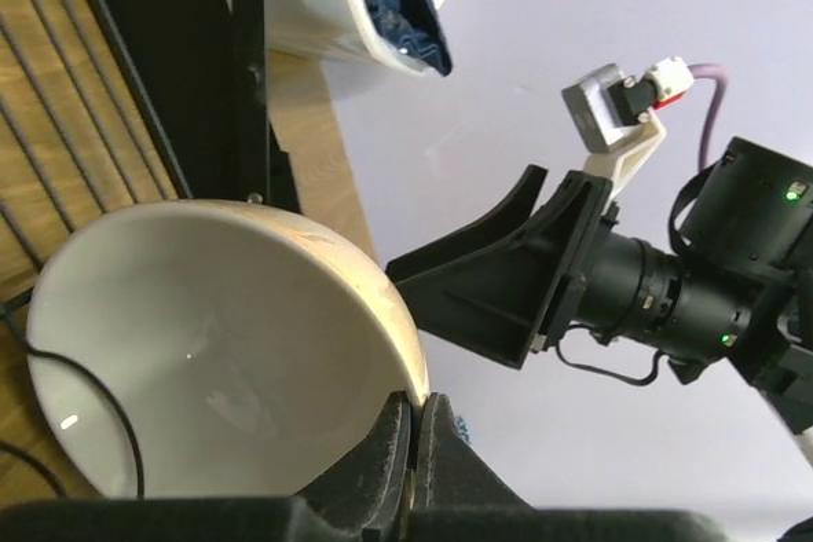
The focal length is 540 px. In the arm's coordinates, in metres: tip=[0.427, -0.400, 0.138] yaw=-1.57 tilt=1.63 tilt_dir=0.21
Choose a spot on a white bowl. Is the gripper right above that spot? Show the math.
White bowl: at (252, 343)
Going straight down, the gripper lands at: (145, 457)
Gap right in the picture ≈ -0.013 m (as if seen from straight overhead; perspective puts the point's pixel right of the landing spot)
Gap up in the picture ≈ 0.031 m
Picture right, in the arm's axes = (cos(yaw), sin(yaw)) = (cos(-1.57), sin(-1.57)) = (0.001, -1.000)
Picture up, in the arm's axes = (-sin(yaw), cos(yaw)) = (1.000, 0.001)
Move = gap right * picture right + gap up * picture up = -0.013 * (0.001, -1.000) + 0.031 * (1.000, 0.001) = (0.031, 0.013) m
Goal = tip + move = (0.427, -0.400) + (0.031, 0.013) = (0.458, -0.387) m
Length of the move = sqrt(0.031^2 + 0.013^2) = 0.034 m
Lined up (within 0.02 m)? 0.034 >= 0.02, so no
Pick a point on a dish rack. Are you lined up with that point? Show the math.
Dish rack: at (152, 99)
Going straight down, the gripper lands at: (145, 457)
Gap right in the picture ≈ -0.080 m
Gap up in the picture ≈ 0.102 m
Picture right, in the arm's axes = (cos(yaw), sin(yaw)) = (cos(-1.57), sin(-1.57)) = (0.001, -1.000)
Picture up, in the arm's axes = (-sin(yaw), cos(yaw)) = (1.000, 0.001)
Move = gap right * picture right + gap up * picture up = -0.080 * (0.001, -1.000) + 0.102 * (1.000, 0.001) = (0.102, 0.080) m
Goal = tip + move = (0.427, -0.400) + (0.102, 0.080) = (0.529, -0.320) m
Length of the move = sqrt(0.102^2 + 0.080^2) = 0.130 m
Lined up (within 0.02 m)? 0.130 >= 0.02, so no
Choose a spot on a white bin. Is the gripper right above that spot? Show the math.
White bin: at (312, 28)
Going straight down, the gripper lands at: (145, 457)
Gap right in the picture ≈ -0.079 m (as if seen from straight overhead; perspective puts the point's pixel right of the landing spot)
Gap up in the picture ≈ 0.198 m
Picture right, in the arm's axes = (cos(yaw), sin(yaw)) = (cos(-1.57), sin(-1.57)) = (0.001, -1.000)
Picture up, in the arm's axes = (-sin(yaw), cos(yaw)) = (1.000, 0.001)
Move = gap right * picture right + gap up * picture up = -0.079 * (0.001, -1.000) + 0.198 * (1.000, 0.001) = (0.198, 0.079) m
Goal = tip + move = (0.427, -0.400) + (0.198, 0.079) = (0.625, -0.321) m
Length of the move = sqrt(0.198^2 + 0.079^2) = 0.213 m
Lined up (within 0.02 m)? 0.213 >= 0.02, so no
